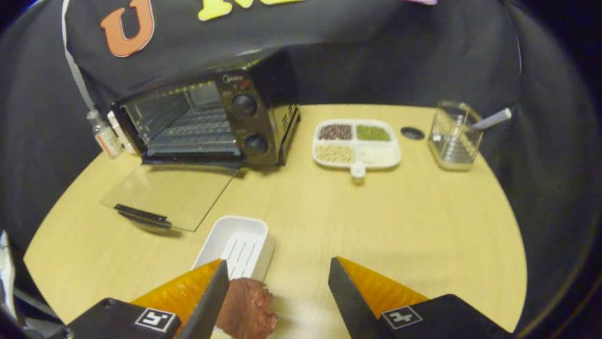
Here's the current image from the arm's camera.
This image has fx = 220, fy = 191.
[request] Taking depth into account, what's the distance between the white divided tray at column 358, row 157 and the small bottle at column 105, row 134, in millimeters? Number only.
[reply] 697
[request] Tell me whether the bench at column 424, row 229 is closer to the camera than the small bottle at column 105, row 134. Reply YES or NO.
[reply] YES
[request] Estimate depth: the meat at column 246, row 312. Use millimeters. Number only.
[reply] 126
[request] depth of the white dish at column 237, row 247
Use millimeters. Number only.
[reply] 244
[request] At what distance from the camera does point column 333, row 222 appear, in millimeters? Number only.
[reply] 279
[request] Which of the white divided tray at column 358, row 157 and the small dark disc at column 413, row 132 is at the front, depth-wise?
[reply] white divided tray
